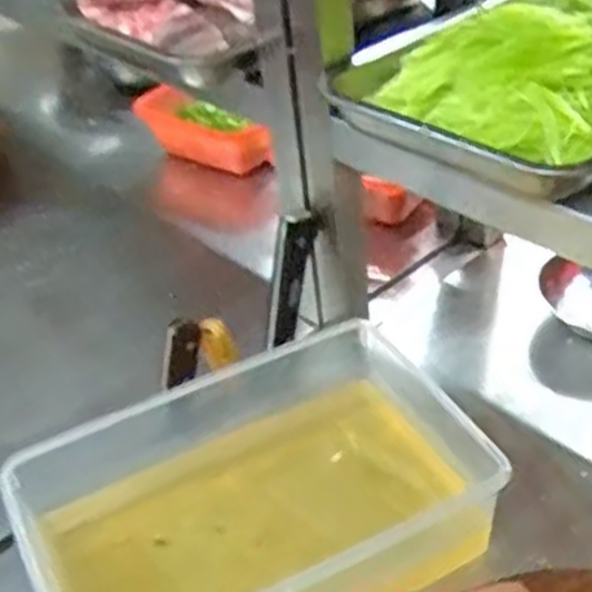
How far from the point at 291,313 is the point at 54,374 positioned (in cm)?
26.0

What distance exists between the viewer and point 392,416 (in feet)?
2.743

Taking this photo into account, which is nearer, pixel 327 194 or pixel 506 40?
pixel 506 40

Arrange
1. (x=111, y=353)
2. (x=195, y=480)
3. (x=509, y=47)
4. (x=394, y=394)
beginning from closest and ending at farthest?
(x=509, y=47), (x=195, y=480), (x=394, y=394), (x=111, y=353)

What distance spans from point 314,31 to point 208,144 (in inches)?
17.90

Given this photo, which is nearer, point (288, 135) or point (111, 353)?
point (288, 135)

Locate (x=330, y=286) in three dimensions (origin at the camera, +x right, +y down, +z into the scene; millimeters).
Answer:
(37, -9, 920)

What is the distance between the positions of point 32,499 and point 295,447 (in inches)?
9.30

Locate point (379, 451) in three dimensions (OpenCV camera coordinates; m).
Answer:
(0.081, 0.152, 0.835)

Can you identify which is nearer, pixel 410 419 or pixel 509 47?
pixel 509 47

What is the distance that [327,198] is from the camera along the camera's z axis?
854 millimetres

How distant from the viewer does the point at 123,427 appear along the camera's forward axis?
0.736m

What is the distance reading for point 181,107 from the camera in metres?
1.352

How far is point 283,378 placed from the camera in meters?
0.799

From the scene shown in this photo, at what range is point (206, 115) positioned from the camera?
1.328 metres

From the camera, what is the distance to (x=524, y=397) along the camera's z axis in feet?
3.562

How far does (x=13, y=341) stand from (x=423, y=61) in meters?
0.544

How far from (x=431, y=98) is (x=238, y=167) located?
551mm

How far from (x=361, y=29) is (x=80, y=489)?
532 millimetres

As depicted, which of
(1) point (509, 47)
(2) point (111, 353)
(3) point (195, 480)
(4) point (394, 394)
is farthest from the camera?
(2) point (111, 353)

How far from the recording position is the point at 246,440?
801 millimetres

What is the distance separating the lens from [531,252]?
1064mm

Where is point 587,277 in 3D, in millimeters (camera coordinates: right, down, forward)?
(321, -21, 942)
